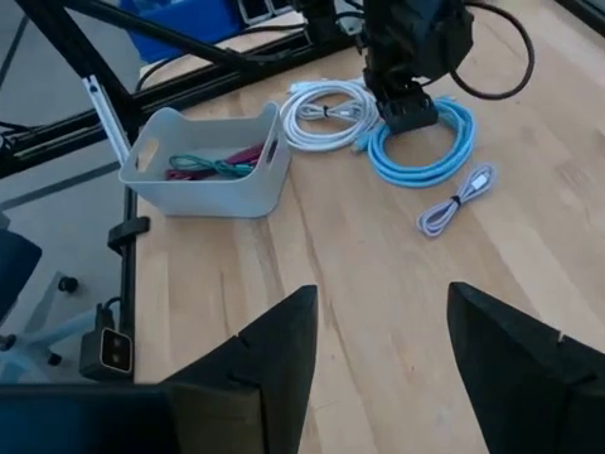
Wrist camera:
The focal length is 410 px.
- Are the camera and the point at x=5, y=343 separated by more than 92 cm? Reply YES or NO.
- YES
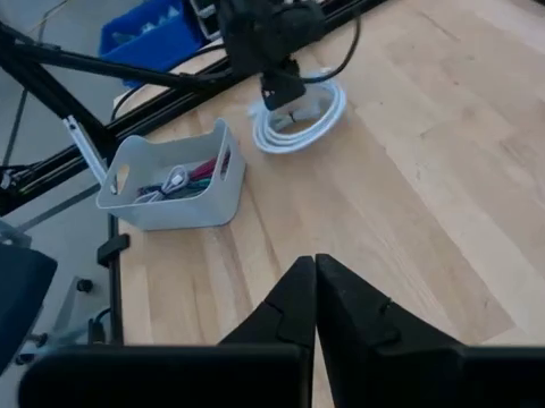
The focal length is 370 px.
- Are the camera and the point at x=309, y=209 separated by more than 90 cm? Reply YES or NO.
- NO
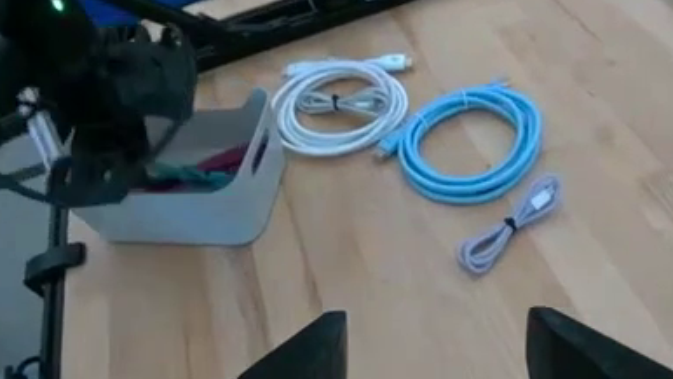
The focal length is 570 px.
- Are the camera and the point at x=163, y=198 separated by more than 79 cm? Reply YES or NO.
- NO
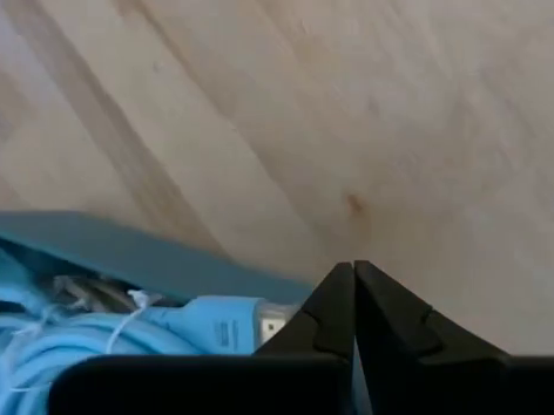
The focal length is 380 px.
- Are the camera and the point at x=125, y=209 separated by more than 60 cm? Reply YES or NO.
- NO
